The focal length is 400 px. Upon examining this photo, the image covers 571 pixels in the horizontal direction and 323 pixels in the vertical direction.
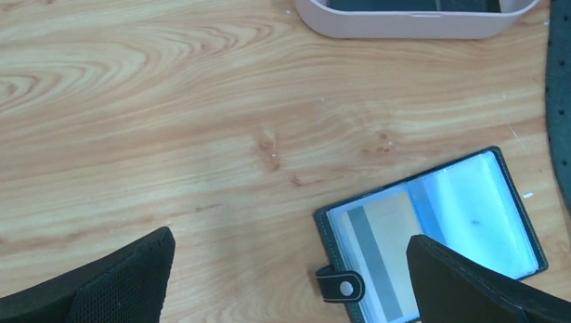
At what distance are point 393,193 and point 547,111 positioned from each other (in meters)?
0.150

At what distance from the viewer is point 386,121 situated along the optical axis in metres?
0.321

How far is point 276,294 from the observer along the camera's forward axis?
291mm

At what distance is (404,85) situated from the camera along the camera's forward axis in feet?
1.073

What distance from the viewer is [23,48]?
0.321 m

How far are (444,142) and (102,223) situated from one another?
271mm

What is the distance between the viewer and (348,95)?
1.062 ft

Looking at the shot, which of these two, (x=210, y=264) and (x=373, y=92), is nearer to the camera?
(x=210, y=264)

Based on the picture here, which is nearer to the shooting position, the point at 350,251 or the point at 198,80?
the point at 350,251

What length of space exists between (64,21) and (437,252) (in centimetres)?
33.3

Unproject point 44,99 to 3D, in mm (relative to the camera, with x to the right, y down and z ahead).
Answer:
(-186, -47, 313)

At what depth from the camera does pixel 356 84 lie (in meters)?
0.326

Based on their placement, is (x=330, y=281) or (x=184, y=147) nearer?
(x=330, y=281)

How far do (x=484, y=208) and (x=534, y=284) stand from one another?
78 millimetres

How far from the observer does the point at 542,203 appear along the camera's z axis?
31.3 cm

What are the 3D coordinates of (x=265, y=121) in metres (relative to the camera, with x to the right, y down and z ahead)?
(-0.016, -0.031, 0.317)

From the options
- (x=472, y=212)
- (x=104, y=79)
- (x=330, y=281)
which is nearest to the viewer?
(x=330, y=281)

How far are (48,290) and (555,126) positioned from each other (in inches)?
14.21

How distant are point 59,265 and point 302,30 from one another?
0.259 m

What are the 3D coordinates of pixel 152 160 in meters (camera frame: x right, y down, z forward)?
(-0.101, -0.001, 0.307)

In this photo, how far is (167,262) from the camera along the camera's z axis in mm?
143

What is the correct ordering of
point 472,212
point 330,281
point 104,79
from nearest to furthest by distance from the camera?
point 330,281 → point 472,212 → point 104,79

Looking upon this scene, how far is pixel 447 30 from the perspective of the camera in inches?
12.38
